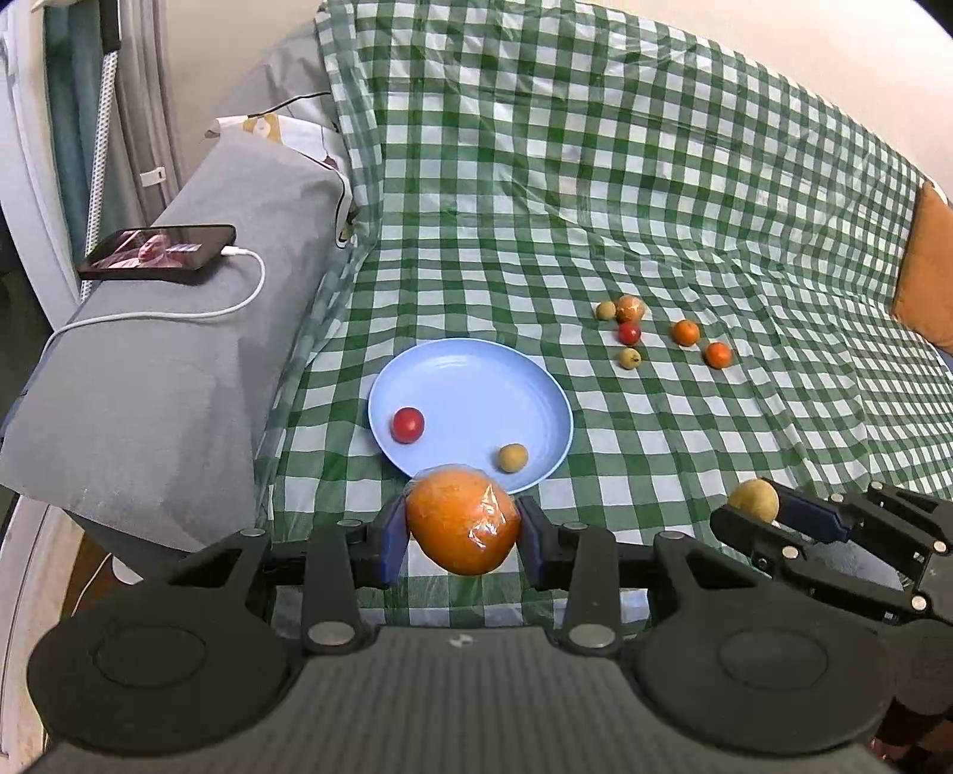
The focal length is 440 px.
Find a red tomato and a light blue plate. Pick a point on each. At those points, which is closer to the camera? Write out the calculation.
Red tomato: at (408, 420), depth: about 40.2 cm
Light blue plate: at (481, 396), depth: about 45.7 cm
Comparison: 40.2 < 45.7
Answer: red tomato
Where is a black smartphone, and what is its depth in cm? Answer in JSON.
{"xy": [173, 253], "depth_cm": 30.4}
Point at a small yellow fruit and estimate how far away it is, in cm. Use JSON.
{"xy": [511, 461], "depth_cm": 39.1}
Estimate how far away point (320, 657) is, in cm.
5.3
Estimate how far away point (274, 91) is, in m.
0.533
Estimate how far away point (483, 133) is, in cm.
62.2
